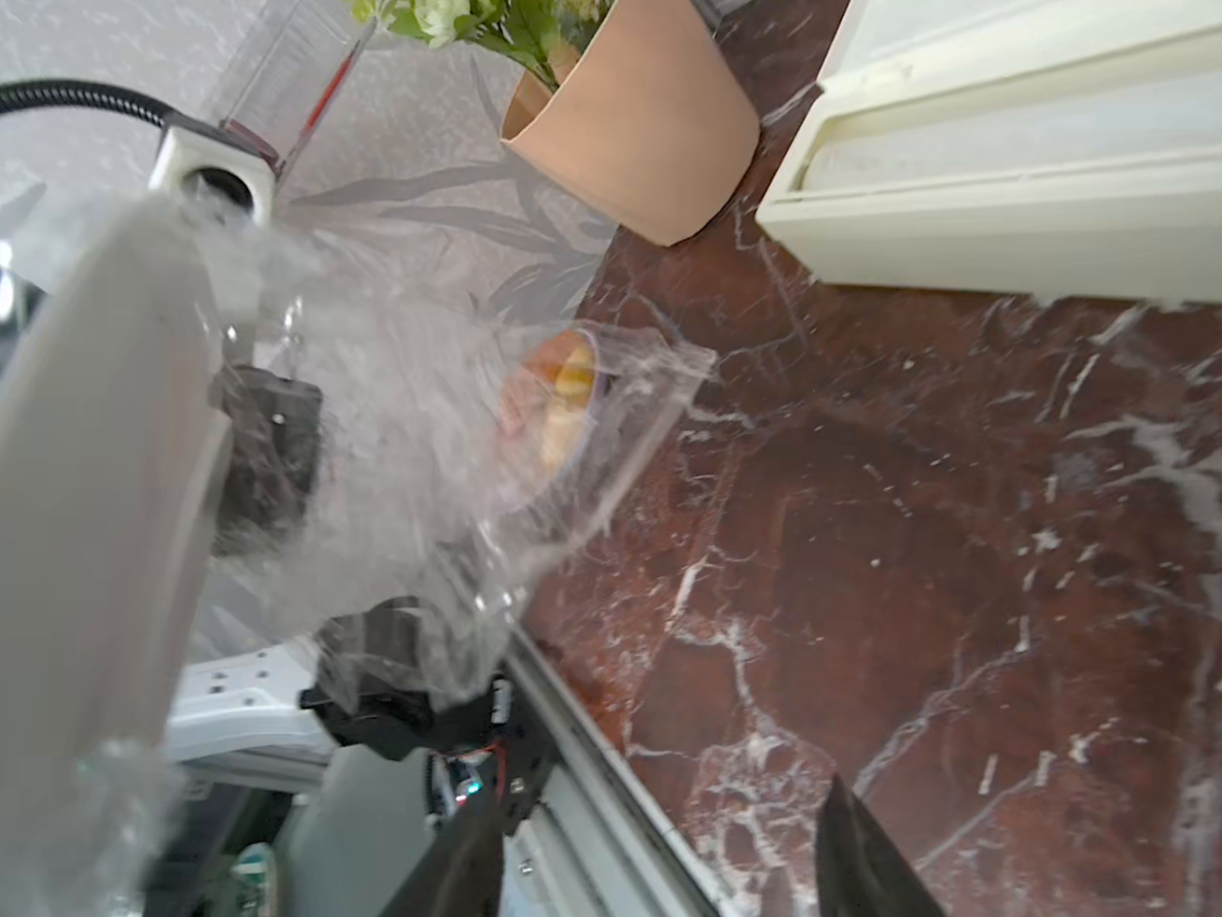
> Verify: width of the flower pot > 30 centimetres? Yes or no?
No
